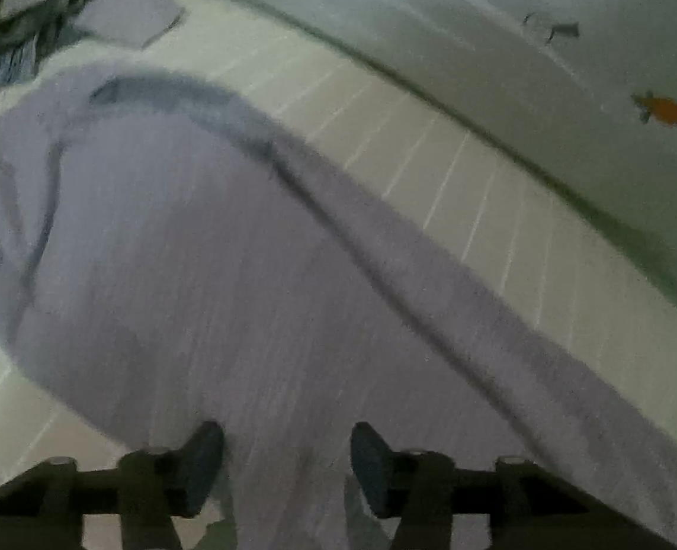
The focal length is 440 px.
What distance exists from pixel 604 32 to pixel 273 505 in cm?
43.2

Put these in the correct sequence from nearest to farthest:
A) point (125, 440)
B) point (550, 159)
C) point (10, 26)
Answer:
point (125, 440)
point (10, 26)
point (550, 159)

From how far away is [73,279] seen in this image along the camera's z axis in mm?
213

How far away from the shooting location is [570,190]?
441mm

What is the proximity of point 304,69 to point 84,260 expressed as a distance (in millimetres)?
298

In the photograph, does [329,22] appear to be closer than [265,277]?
No

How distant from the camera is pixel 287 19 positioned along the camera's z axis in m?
0.460

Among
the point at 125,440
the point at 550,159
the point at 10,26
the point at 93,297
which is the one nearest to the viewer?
the point at 125,440

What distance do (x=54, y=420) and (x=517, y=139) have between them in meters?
0.466

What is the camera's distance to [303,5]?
1.410 ft

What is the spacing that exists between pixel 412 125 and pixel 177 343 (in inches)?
12.33

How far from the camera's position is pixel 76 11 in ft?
1.122

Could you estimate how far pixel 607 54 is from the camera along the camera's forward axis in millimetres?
305

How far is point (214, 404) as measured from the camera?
0.196 metres

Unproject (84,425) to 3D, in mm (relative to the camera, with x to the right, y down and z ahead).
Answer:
(-119, 69, 175)

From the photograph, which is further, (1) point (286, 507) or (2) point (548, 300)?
(2) point (548, 300)

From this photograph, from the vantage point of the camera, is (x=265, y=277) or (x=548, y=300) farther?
(x=548, y=300)

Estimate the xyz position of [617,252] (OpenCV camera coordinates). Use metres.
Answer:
(0.319, -0.036, 0.432)

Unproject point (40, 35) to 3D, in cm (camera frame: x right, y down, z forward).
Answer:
(-27.4, -24.8, 31.1)

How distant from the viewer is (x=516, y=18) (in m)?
0.330

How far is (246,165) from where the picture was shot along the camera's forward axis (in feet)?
0.948

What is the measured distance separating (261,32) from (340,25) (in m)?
0.088
